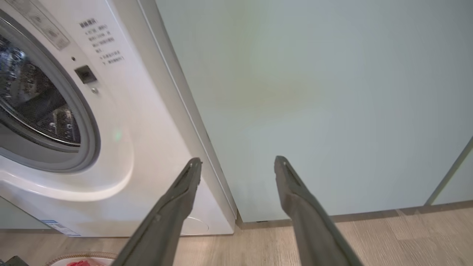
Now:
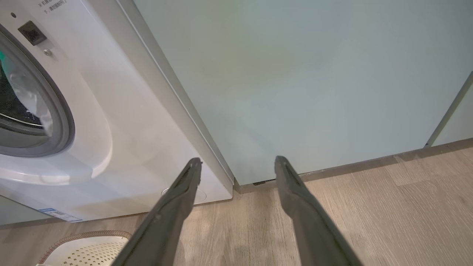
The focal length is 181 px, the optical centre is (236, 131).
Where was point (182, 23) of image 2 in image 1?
[216, 85]
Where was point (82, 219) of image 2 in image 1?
[80, 234]
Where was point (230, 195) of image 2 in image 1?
[231, 230]
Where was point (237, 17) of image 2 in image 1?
[262, 85]
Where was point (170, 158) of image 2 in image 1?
hidden
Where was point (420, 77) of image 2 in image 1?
[419, 143]
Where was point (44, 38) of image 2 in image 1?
[94, 79]
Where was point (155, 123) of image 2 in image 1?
[176, 158]
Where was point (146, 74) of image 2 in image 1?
[177, 118]
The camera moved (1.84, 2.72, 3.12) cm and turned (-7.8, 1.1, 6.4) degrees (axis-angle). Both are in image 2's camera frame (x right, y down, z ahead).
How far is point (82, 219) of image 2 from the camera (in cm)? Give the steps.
Same point in image 1: (80, 234)
Lens distortion: too large to triangulate
Estimated depth ≈ 57.5 cm
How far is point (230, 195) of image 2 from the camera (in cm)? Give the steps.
Same point in image 1: (231, 230)
Lens distortion: small
With the camera's turn undone = (231, 230) rotated by (7.8, -1.1, -6.4) degrees = (237, 200)
Disparity in x = 237 − 230 = 7 px, too small to triangulate
Estimated depth ≈ 46.8 cm
